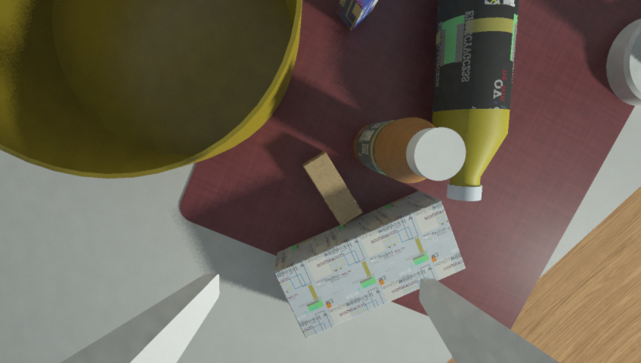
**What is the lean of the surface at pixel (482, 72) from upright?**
Approximately 74 deg

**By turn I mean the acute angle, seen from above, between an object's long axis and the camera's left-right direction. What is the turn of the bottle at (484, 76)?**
Approximately 90 deg

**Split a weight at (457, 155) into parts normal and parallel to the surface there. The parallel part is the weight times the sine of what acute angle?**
Approximately 0 deg

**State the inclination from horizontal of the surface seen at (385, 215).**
Approximately 90 deg

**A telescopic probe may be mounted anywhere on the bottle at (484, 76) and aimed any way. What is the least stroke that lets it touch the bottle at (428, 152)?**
Approximately 2.6 cm

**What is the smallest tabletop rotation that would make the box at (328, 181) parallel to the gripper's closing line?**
Approximately 57 deg

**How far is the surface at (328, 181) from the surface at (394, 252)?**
Approximately 8.9 cm

